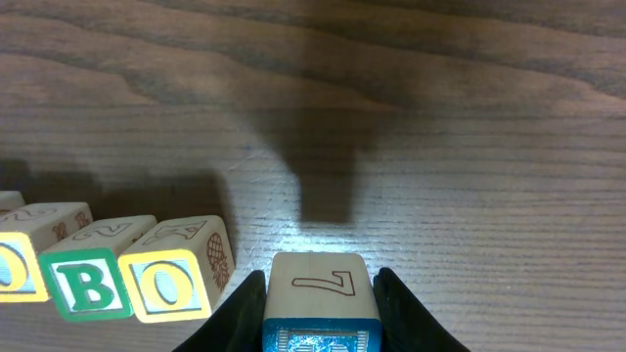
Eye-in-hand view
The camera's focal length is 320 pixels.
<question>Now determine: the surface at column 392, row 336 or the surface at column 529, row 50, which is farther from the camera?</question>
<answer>the surface at column 529, row 50</answer>
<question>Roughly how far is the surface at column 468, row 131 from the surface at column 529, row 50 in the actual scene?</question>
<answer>35 mm</answer>
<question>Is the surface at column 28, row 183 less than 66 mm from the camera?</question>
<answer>no</answer>
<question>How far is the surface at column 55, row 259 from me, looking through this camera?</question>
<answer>115 mm</answer>
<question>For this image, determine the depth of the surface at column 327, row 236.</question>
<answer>140 mm</answer>
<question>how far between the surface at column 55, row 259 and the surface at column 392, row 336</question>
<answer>121 mm</answer>
